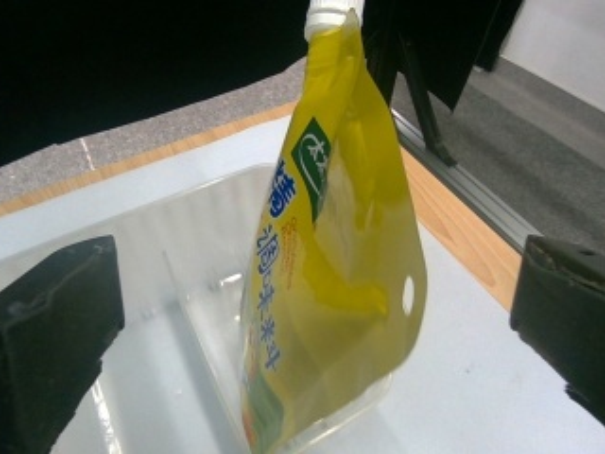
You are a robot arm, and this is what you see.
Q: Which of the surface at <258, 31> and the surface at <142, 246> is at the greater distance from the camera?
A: The surface at <258, 31>.
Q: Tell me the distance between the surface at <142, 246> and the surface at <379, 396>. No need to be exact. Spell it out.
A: Seven inches.
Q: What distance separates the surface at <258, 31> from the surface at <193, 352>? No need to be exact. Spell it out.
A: Forty-six inches.
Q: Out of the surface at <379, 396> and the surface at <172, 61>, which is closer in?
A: The surface at <379, 396>.
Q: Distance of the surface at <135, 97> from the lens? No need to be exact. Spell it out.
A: Forty-six inches.
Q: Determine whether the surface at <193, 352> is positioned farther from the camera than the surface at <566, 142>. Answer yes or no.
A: No.
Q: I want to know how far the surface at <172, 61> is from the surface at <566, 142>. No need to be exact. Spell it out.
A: Fifty inches.
